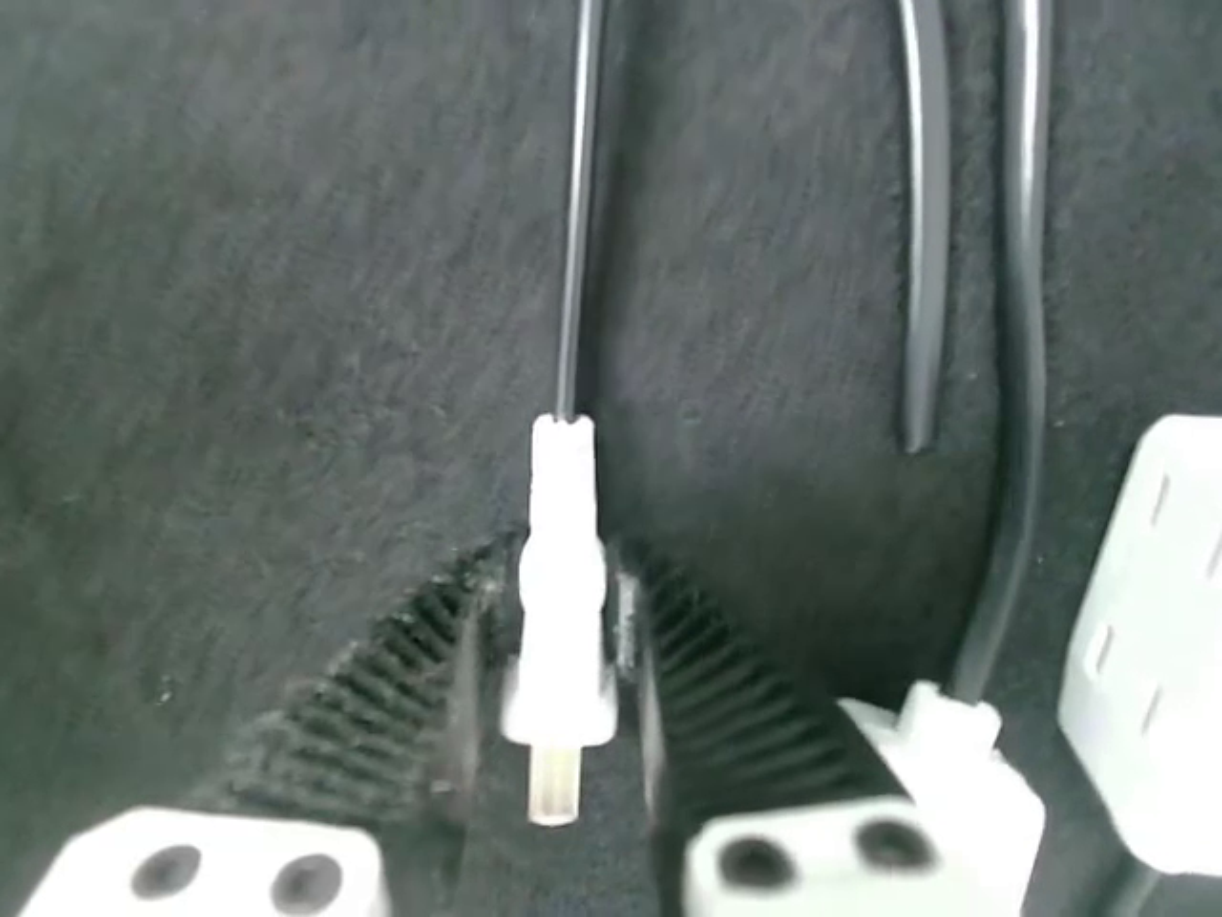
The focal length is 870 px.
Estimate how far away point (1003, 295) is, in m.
0.104
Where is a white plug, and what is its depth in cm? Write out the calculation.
Pixel: (558, 711)
Opposite edges: (559, 419), (559, 824)
Apparent size = 824 − 419 = 405 px
Real size ≈ 5.4 cm
Depth = focal length × real size / apparent size = 870 × 5.4 / 405 = 11.6 cm
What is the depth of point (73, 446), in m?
0.116
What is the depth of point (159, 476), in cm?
11.7
